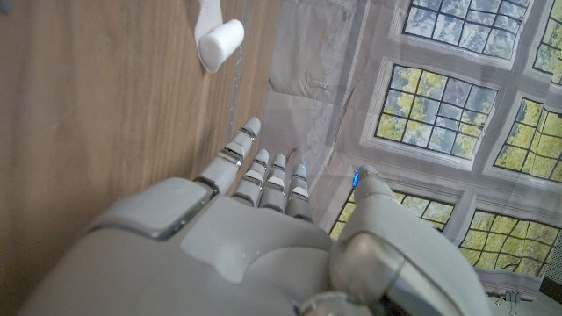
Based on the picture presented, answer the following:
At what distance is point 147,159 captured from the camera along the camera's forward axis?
114 millimetres

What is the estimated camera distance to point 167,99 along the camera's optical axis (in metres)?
0.122

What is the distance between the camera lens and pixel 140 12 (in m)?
0.092

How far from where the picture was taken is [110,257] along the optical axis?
1.91 inches

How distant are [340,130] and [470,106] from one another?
1.058ft

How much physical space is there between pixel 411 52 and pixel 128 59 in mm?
561

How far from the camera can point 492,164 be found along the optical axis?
511 millimetres

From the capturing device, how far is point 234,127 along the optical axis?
0.272m

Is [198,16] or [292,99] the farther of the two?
[292,99]

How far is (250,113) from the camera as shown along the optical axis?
35.7 cm

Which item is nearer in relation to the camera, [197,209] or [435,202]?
[197,209]

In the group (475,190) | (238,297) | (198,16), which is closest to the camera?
(238,297)

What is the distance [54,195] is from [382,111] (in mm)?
540

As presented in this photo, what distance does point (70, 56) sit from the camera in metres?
0.067

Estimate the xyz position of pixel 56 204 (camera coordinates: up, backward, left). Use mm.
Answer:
(-14, -71, 83)

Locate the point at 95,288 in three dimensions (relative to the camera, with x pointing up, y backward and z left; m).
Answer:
(-0.026, -0.044, 0.042)

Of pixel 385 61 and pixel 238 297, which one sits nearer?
pixel 238 297

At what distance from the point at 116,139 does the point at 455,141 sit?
2.140ft

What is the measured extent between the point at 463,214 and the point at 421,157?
0.198 meters

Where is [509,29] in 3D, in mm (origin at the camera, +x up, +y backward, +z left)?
(293, -457, -526)

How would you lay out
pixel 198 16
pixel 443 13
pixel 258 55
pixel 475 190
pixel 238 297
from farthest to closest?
pixel 475 190 > pixel 443 13 > pixel 258 55 > pixel 198 16 > pixel 238 297

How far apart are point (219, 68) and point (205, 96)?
37mm

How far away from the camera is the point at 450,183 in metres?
0.511
